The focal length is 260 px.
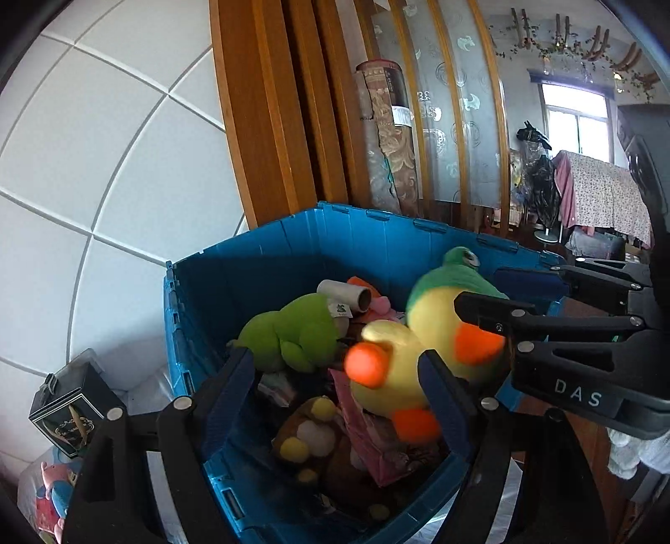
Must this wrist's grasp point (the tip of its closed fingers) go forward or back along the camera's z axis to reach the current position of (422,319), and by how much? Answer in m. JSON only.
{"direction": "forward", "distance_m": 0.079}

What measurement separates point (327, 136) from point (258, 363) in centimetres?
67.1

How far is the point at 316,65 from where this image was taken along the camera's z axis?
587 mm

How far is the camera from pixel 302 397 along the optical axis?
377 mm

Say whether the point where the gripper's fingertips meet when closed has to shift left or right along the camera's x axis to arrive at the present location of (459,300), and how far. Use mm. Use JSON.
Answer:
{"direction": "right", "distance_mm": 70}

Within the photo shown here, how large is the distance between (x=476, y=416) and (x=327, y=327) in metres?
0.322

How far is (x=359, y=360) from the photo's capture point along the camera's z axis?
192mm

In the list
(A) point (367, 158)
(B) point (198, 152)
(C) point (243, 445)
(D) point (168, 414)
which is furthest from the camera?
(A) point (367, 158)

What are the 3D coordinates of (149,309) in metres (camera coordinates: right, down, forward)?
(-0.500, 0.069, 0.566)

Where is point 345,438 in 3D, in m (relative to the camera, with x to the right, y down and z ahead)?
(0.014, 0.187, 0.269)

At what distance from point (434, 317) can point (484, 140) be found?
1165 mm

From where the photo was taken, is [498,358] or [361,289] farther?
[361,289]

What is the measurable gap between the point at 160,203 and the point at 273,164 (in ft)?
1.074

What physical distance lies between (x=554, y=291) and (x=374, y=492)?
0.259m

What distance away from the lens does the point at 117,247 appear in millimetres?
468

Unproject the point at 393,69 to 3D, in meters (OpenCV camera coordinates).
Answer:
(0.253, -0.916, 0.794)

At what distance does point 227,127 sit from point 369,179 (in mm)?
555

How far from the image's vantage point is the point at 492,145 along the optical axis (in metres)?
0.899

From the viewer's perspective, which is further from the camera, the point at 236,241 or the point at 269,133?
the point at 269,133

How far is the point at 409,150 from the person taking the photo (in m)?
0.971

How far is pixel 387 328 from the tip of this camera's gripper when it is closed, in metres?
0.096

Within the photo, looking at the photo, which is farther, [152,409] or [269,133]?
[269,133]

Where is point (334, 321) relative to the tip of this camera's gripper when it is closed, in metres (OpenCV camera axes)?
(0.001, 0.022, 0.257)

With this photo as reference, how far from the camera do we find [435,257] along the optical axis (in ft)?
1.254

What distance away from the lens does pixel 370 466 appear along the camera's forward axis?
215mm

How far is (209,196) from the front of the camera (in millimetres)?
630

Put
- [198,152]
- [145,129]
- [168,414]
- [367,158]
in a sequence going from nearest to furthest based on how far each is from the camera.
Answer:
[168,414], [145,129], [198,152], [367,158]
